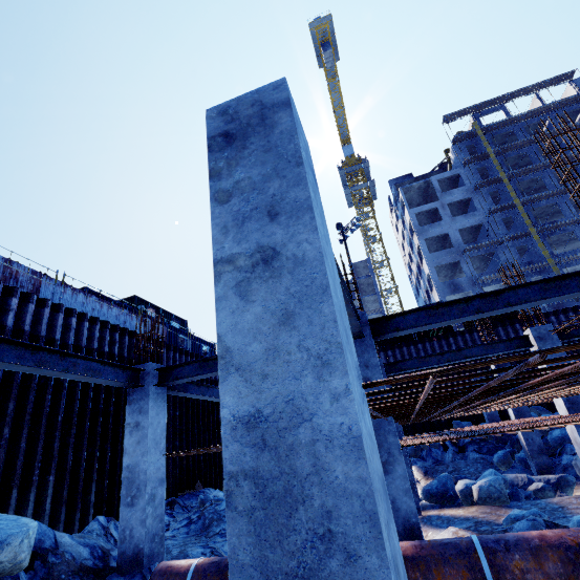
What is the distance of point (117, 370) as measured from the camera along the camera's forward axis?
7118 millimetres

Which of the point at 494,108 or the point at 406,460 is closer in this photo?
the point at 406,460

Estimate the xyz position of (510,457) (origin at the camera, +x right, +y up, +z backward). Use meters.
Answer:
(9.39, -7.15, -14.31)

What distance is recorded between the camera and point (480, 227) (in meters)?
42.4

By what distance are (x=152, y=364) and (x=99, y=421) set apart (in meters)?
5.69

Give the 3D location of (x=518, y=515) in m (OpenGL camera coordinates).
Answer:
(4.59, -4.53, -6.74)

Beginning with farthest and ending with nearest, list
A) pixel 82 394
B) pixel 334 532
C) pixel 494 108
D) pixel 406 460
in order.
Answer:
pixel 494 108, pixel 82 394, pixel 406 460, pixel 334 532

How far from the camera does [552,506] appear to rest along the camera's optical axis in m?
8.02

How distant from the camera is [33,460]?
9207 mm

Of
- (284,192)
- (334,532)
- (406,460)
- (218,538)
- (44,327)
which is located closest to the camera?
(334,532)

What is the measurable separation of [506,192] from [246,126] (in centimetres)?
4833

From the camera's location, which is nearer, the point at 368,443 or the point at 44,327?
the point at 368,443

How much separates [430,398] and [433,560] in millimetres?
2347

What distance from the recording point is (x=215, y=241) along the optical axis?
191 cm

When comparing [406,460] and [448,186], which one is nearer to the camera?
[406,460]

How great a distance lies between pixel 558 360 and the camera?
2.00 meters

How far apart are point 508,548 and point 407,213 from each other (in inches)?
1767

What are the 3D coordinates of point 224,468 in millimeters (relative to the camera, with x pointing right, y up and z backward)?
(-278, -758, -1425)

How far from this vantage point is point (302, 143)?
7.24 feet

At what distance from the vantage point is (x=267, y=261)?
68.8 inches

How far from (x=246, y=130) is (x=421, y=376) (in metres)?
1.82

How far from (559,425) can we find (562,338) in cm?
586

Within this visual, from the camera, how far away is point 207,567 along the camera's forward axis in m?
4.87
